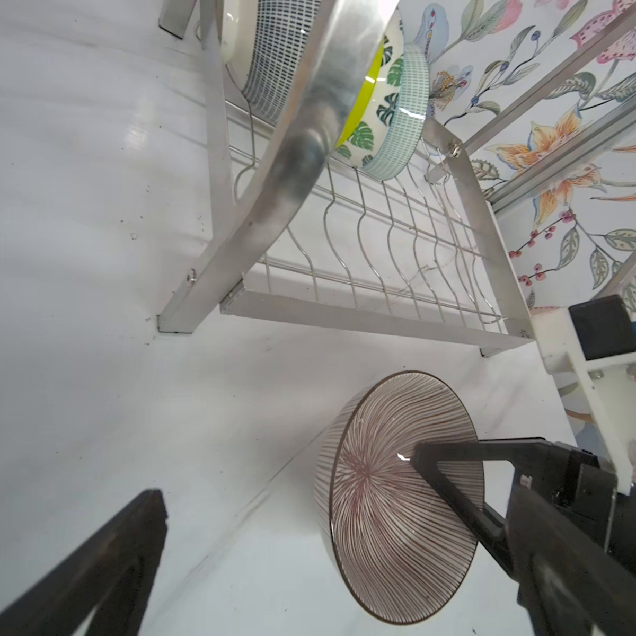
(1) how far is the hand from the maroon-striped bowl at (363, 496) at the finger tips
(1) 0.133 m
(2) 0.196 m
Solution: (1)
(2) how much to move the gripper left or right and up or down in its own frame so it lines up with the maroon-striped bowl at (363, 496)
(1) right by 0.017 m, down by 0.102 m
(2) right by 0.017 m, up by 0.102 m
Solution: (1)
